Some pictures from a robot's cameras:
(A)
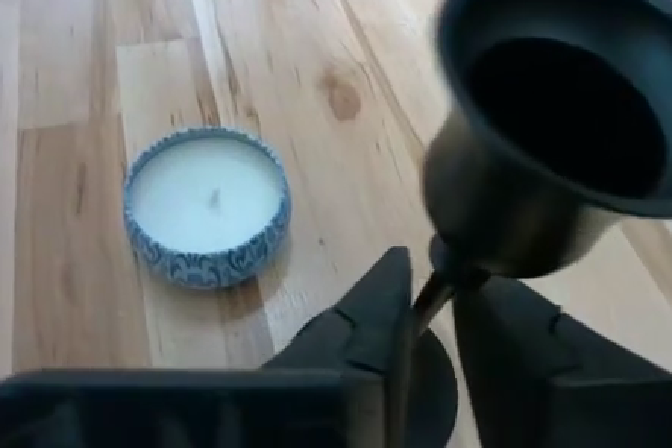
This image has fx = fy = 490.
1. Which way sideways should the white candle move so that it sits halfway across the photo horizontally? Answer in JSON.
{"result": "right"}
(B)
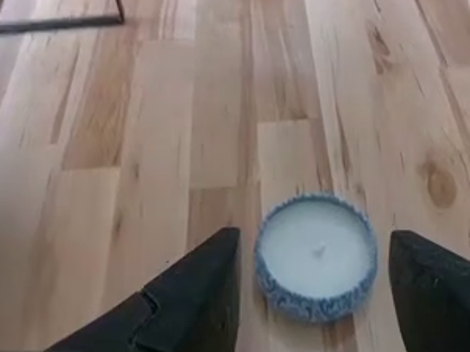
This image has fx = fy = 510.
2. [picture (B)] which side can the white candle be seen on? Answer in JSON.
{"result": "right"}
